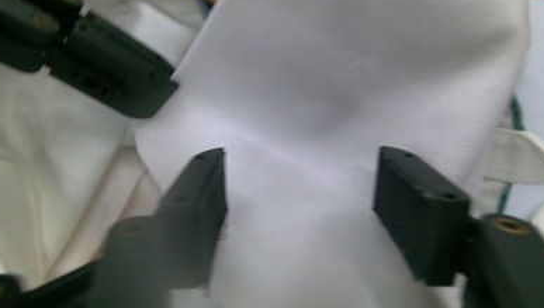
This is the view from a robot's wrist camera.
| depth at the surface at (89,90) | 11.7 centimeters |
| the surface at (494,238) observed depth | 6.1 centimeters |
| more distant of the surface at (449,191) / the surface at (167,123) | the surface at (167,123) |
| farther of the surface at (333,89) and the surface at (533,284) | the surface at (333,89) |
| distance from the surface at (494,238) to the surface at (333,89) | 6.1 centimeters |
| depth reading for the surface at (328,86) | 10.2 centimeters |
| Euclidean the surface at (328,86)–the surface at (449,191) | 5.0 centimeters |
